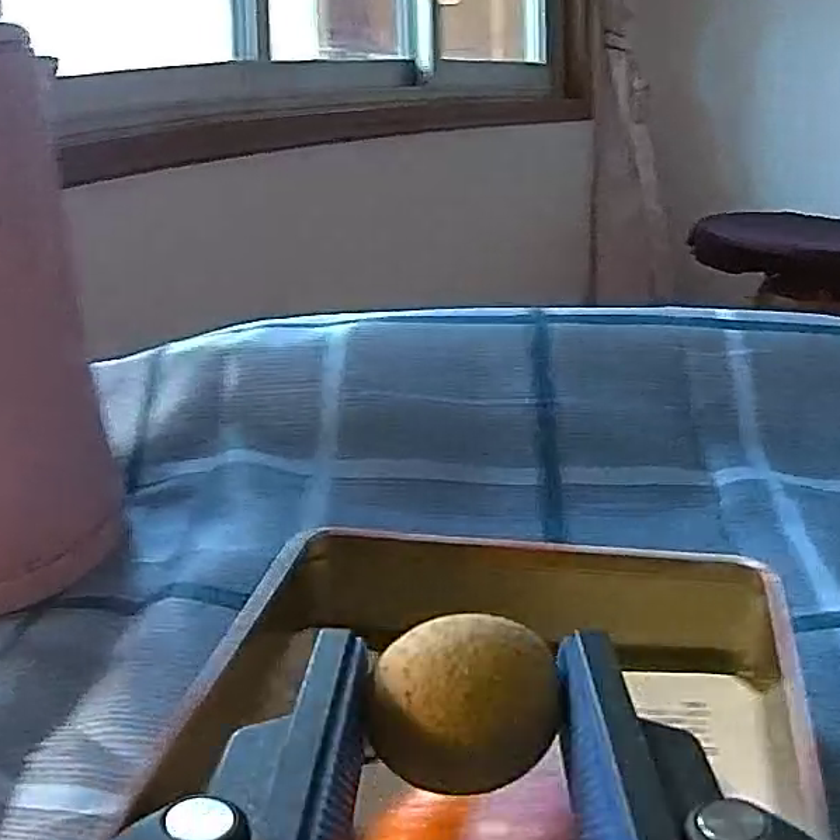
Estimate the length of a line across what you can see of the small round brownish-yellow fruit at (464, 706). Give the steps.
Actual span ~ 2.4 cm
Edge pixels: (464, 614), (464, 794)
Span in the image = 794 - 614 = 180 px
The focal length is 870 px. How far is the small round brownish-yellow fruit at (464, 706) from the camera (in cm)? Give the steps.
Depth = focal length * actual span / span in the image = 870 * 2.4 / 180 = 11.6 cm
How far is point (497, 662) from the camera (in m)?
0.109
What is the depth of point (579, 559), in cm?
26.5
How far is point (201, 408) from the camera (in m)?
0.431
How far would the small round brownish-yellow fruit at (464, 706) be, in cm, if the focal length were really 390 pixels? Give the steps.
Depth = focal length * actual span / span in the image = 390 * 2.4 / 180 = 5.2 cm
